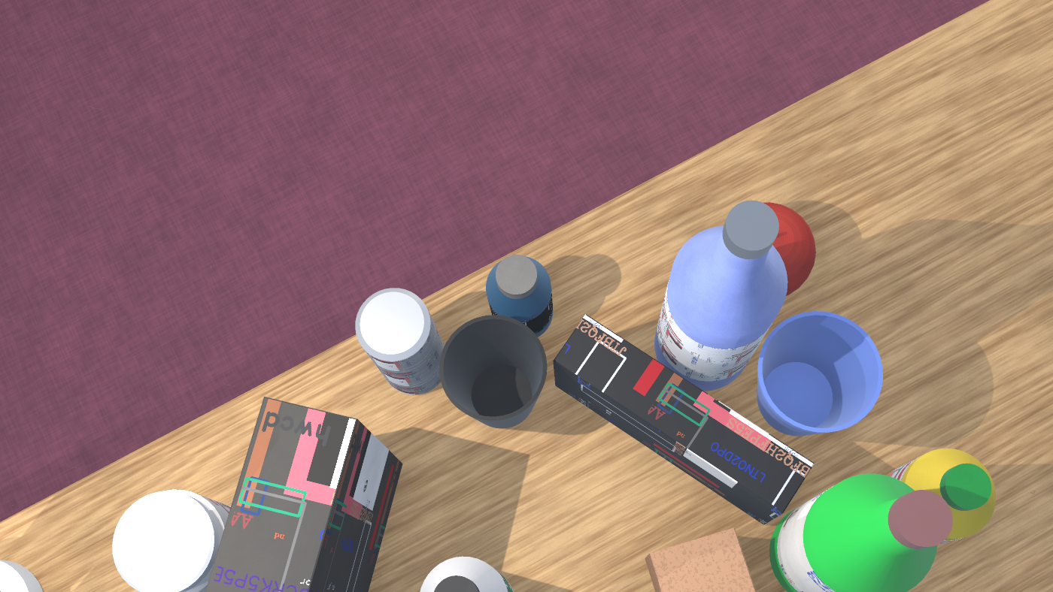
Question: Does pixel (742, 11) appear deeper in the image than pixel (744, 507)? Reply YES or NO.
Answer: YES

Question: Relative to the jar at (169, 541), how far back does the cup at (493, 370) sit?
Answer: 164 millimeters

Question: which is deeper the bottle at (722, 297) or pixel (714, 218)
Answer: Pixel (714, 218)

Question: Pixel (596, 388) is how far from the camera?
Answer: 904 millimeters

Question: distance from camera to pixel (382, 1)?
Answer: 1866 millimeters

